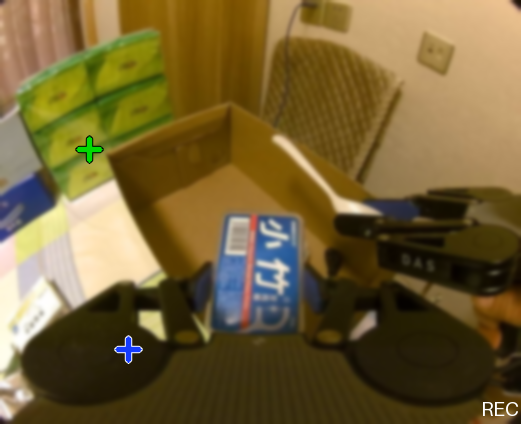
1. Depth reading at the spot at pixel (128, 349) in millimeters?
about 50 millimeters
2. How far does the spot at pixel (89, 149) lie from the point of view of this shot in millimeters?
about 345 millimeters
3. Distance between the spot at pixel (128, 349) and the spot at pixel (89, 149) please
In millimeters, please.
about 424 millimeters
